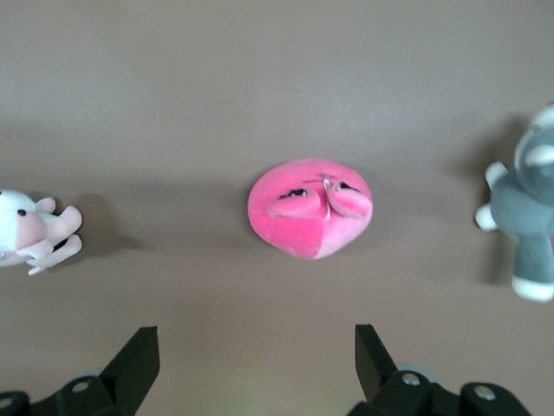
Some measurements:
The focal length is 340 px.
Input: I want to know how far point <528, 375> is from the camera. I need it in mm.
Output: 617
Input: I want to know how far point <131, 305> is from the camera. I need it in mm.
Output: 646
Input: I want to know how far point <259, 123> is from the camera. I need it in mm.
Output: 569
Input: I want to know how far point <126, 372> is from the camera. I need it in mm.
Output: 118
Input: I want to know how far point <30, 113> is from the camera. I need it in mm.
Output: 592
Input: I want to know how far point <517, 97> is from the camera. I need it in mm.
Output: 534
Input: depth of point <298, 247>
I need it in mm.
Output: 478
